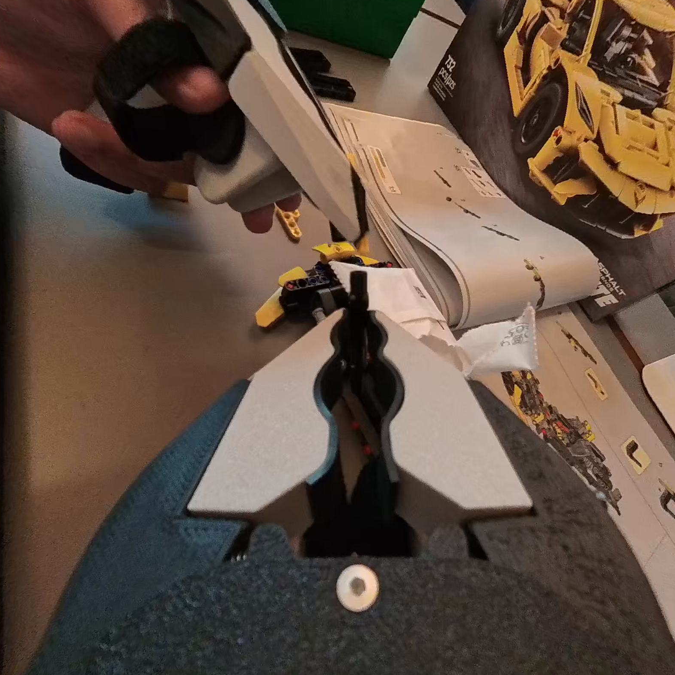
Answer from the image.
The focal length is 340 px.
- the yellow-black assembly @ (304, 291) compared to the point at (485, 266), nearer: The yellow-black assembly @ (304, 291)
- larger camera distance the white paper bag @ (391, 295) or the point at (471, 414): The white paper bag @ (391, 295)
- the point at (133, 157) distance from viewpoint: 6.6 in
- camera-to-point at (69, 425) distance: 6.3 in
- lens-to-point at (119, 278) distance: 7.9 in
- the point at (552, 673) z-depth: 1.5 in
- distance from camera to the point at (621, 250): 12.7 in
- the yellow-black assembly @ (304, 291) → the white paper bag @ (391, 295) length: 2.1 in
